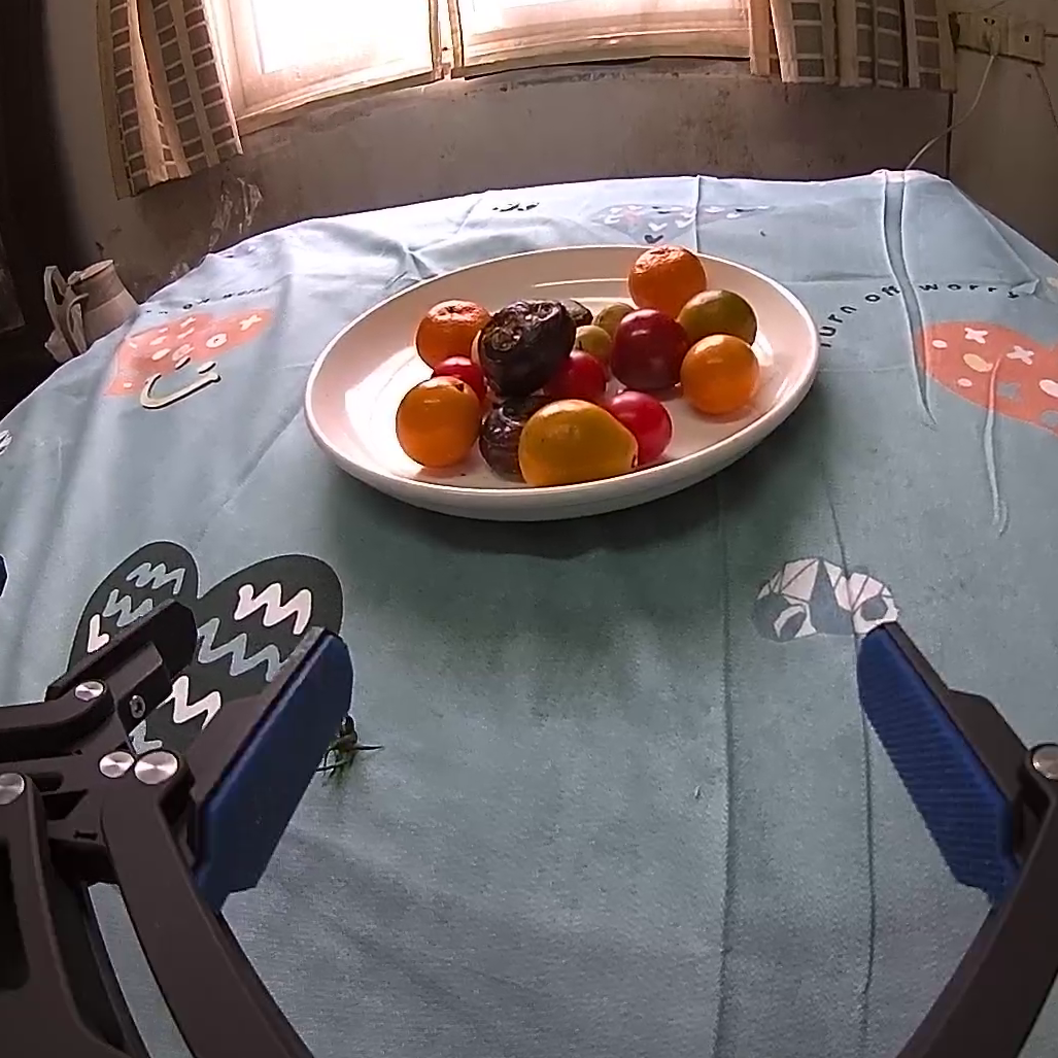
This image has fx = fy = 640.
Where, right or left, would the white plate at [362, 374] be in a left-right mirrored copy of the picture?
Answer: Right.
To push the dark passion fruit at [522, 346] away from the smooth orange fruit at [722, 370], which side of the dark passion fruit at [522, 346] does my hand go on, left or right, from the camera's view?
Answer: Right.
Want the white plate at [362, 374] farther from the image centre? Push it from which side, right or left?
Answer: Right.
